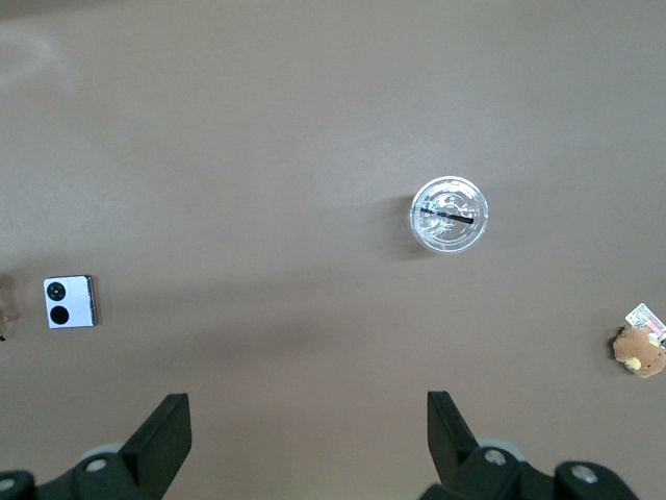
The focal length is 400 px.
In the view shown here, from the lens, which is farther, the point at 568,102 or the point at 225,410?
the point at 225,410

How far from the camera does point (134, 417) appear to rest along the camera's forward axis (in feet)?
2.272

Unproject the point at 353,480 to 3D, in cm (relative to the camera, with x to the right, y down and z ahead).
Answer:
(3.1, 39.5, 69.0)

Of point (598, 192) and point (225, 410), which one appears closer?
point (598, 192)

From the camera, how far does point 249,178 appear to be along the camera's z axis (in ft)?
2.116

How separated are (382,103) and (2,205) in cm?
64.5

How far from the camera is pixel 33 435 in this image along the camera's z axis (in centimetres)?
70.1

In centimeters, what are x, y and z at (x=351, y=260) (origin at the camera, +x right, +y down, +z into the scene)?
(2.5, 1.5, 65.3)

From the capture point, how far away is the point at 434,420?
141 mm

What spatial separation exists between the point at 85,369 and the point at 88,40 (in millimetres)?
541

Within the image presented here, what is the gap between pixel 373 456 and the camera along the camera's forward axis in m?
0.685

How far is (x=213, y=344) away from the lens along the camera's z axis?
26.54 inches

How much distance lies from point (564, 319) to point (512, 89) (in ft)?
1.232

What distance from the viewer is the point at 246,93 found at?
63.2 cm

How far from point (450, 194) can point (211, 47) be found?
0.436 metres

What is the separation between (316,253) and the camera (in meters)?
0.653
